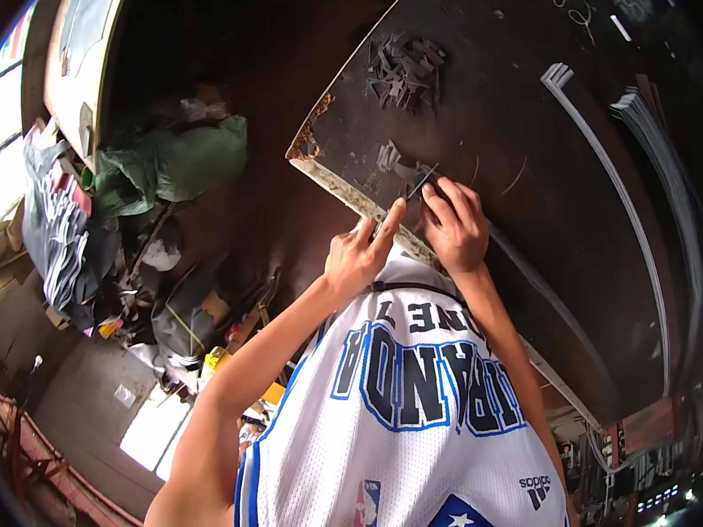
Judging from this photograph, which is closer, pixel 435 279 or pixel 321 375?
pixel 321 375

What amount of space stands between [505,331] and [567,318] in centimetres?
20.1

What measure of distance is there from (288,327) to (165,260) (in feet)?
7.470

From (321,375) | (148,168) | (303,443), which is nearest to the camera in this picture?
(303,443)

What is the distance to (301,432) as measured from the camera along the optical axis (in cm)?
17.0

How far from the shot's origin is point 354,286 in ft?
1.207

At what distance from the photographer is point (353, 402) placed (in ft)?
0.610

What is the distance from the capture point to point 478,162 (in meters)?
0.323

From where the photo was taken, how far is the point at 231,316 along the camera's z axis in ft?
5.185

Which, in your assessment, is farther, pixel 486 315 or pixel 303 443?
pixel 486 315

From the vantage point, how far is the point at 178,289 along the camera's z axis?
1507 millimetres

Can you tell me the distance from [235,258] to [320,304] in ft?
5.677

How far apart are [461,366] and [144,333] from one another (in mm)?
3032

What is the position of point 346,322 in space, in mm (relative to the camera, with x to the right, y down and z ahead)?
(-6, 72, 326)

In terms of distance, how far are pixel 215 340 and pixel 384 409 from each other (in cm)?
153.4

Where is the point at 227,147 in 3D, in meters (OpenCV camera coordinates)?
(-0.576, -0.539, 1.083)

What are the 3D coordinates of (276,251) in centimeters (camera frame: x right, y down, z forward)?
(-51.1, -7.9, 180.0)

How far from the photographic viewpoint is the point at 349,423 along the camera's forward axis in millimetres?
168

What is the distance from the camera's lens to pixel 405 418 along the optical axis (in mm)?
189

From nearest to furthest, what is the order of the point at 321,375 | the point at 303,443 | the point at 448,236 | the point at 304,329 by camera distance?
the point at 303,443, the point at 321,375, the point at 448,236, the point at 304,329

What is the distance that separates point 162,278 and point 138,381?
127.2cm

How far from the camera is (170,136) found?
0.934 meters

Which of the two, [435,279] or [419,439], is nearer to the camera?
[419,439]
